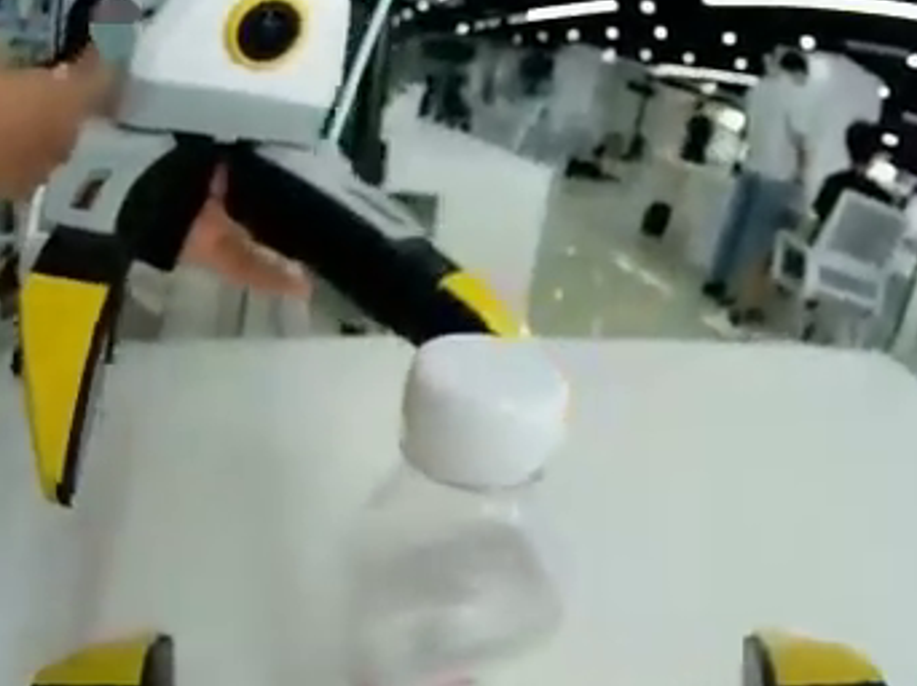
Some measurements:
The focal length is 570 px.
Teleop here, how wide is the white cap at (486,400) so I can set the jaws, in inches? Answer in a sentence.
The width across the white cap at (486,400) works out to 1.2 in.
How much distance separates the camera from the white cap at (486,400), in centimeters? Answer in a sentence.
Looking through the camera, the white cap at (486,400) is about 10.4 cm away.
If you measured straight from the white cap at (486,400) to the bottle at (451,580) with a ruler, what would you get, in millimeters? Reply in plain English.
Straight-line distance, the white cap at (486,400) to the bottle at (451,580): 42 mm.
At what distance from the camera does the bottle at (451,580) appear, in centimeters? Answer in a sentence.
From where the picture was taken, the bottle at (451,580) is about 11.8 cm away.
